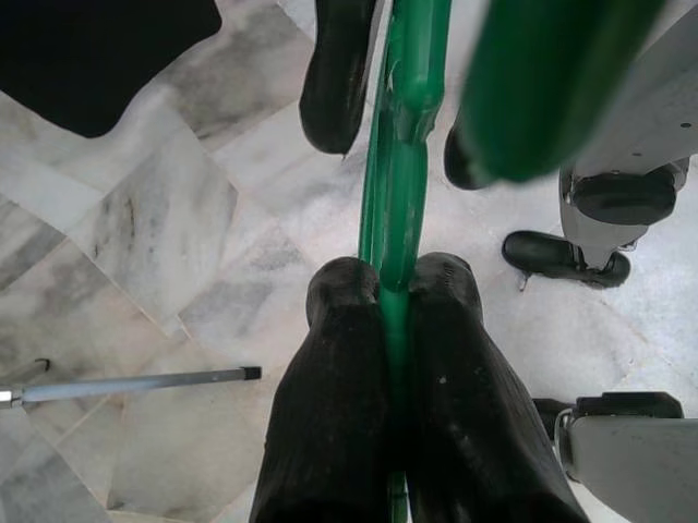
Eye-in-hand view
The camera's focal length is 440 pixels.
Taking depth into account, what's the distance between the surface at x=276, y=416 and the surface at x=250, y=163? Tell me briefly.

~851 mm

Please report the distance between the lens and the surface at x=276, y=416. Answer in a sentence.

The depth is 62 mm.

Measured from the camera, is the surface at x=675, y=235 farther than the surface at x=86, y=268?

No

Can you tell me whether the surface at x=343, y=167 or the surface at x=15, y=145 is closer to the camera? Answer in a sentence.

The surface at x=343, y=167 is nearer.

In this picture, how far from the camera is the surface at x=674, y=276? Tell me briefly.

675 mm or so.

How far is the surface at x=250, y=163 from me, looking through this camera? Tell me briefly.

Estimated at 861 mm.

